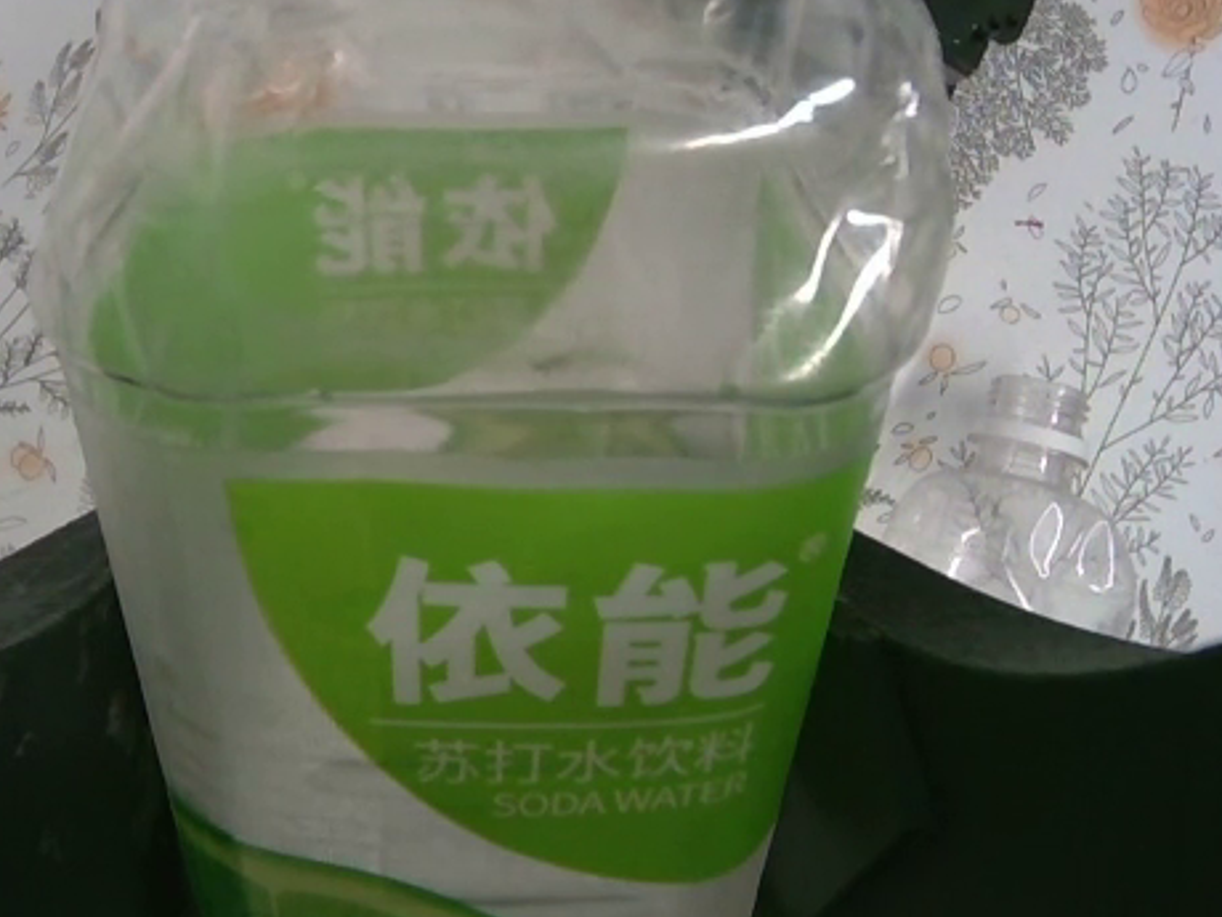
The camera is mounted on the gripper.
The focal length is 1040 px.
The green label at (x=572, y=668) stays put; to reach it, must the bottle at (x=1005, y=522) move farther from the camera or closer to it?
closer

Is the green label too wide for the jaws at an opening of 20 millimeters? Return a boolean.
True

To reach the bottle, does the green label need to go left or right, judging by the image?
right

